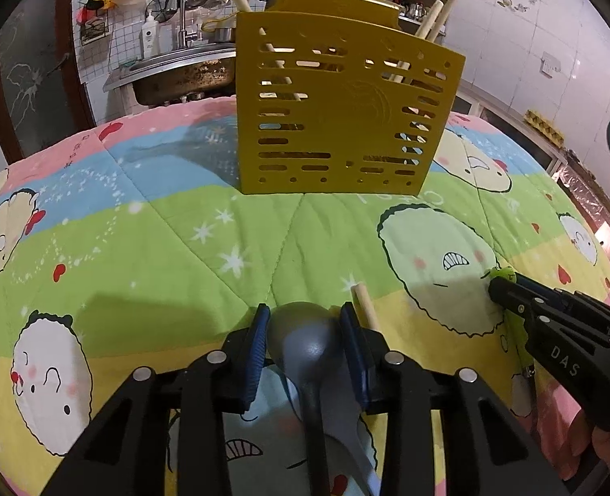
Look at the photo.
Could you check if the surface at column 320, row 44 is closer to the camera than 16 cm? Yes
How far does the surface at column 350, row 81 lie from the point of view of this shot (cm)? 12.6
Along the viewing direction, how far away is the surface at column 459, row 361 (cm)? 11.4
